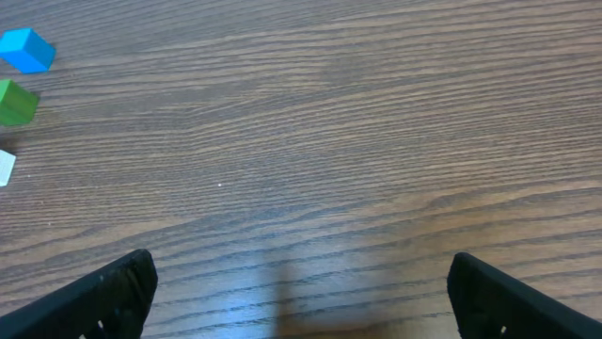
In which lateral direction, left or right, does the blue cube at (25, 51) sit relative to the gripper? left
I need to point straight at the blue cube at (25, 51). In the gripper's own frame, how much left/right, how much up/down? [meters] left 0.248 and up 0.040
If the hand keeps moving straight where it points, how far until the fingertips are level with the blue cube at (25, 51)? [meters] 0.214
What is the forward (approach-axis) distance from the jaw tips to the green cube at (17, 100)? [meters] 0.174
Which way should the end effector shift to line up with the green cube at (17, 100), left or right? left
